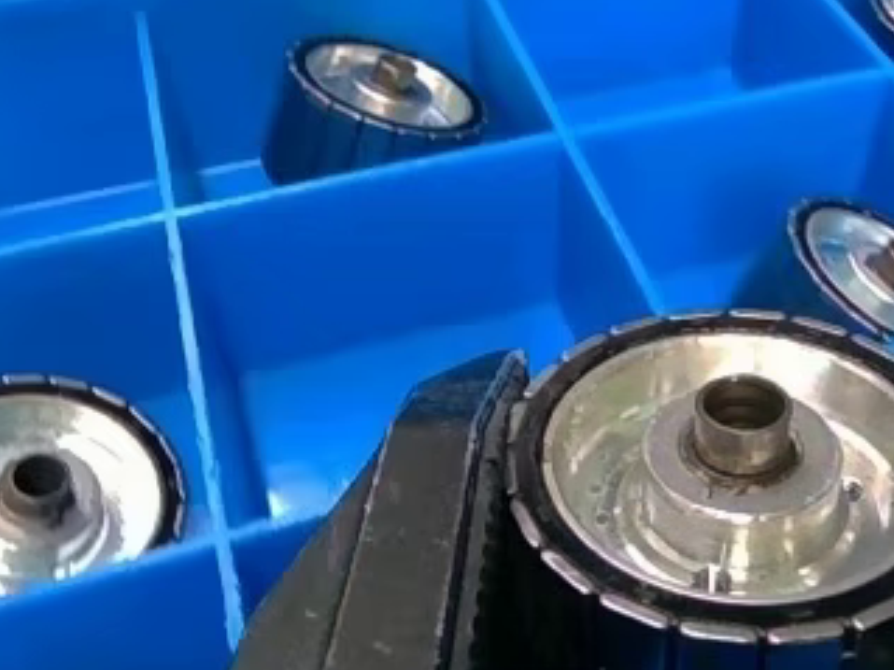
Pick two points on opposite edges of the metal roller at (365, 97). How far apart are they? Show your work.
Actual size ≈ 3.0 cm
Opposite edges: (277, 117), (457, 78)
Apparent size = √((457 - 277)² + (117 - 78)²) = 184 px
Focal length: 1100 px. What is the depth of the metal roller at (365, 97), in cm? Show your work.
Distance = focal length · actual size / apparent size = 1100 · 3.0 / 184 = 17.9 cm
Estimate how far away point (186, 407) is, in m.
0.154
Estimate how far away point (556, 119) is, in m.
0.159
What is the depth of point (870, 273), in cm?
15.5
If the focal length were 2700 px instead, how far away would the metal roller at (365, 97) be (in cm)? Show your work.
Distance = focal length · actual size / apparent size = 2700 · 3.0 / 184 = 44.0 cm
